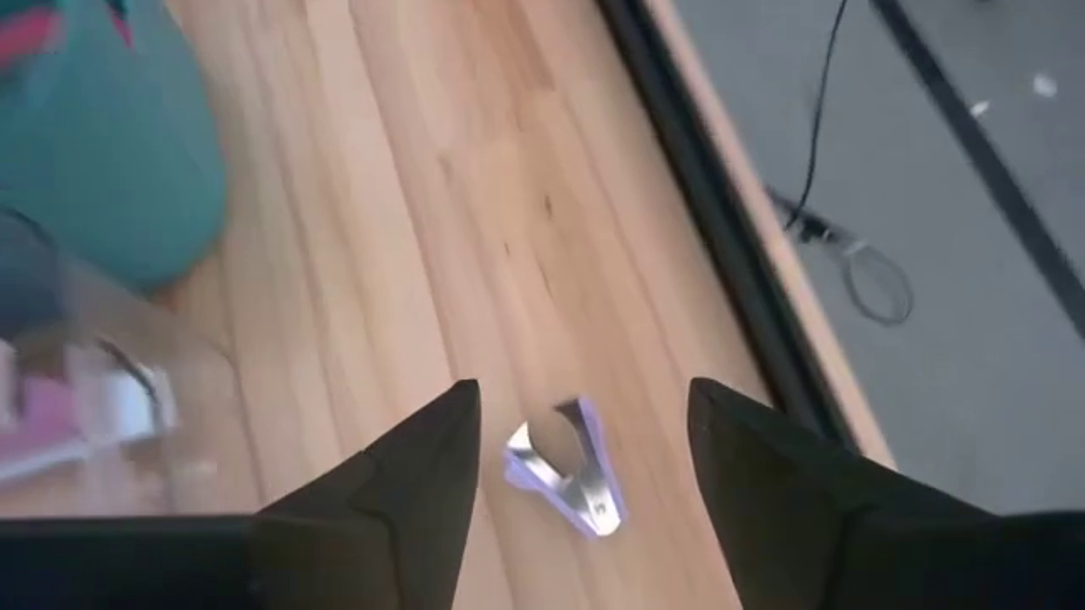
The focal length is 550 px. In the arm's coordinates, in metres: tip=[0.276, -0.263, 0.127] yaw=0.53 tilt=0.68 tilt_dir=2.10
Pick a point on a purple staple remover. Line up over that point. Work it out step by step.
Purple staple remover: pixel (582, 493)
Where the gripper would land: (561, 453)
Gap right in the picture ≈ 0.009 m
Gap up in the picture ≈ -0.018 m
Picture right, in the arm's axes = (cos(yaw), sin(yaw)) = (cos(0.53), sin(0.53)) = (0.863, 0.506)
Picture up, in the arm's axes = (-sin(yaw), cos(yaw)) = (-0.506, 0.863)
Move = gap right * picture right + gap up * picture up = 0.009 * (0.863, 0.506) + (-0.018) * (-0.506, 0.863) = (0.017, -0.011) m
Goal = tip + move = (0.276, -0.263) + (0.017, -0.011) = (0.293, -0.274) m
Distance to move = sqrt(0.017^2 + (-0.011)^2) = 0.02025 m
Lined up to begin with (within 0.02 m)? 0.02025 >= 0.02, so no
